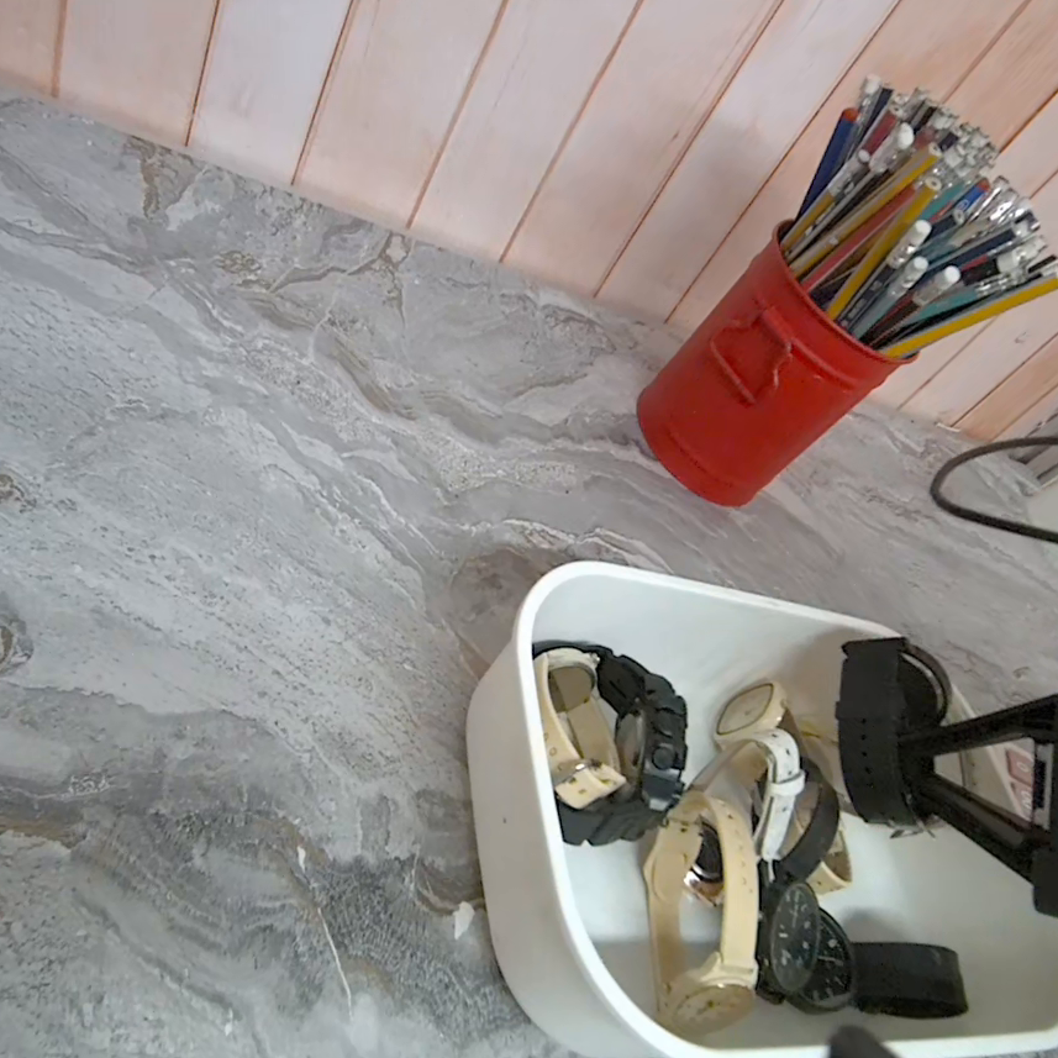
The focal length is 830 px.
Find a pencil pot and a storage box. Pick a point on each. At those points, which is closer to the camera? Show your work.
Pencil pot: pixel (769, 372), depth ≈ 41.2 cm
Storage box: pixel (712, 638), depth ≈ 35.2 cm
Compare the depths: 35.2 < 41.2
Closer: storage box
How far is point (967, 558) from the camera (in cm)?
58.0
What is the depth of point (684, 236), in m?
0.552
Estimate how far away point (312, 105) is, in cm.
46.2
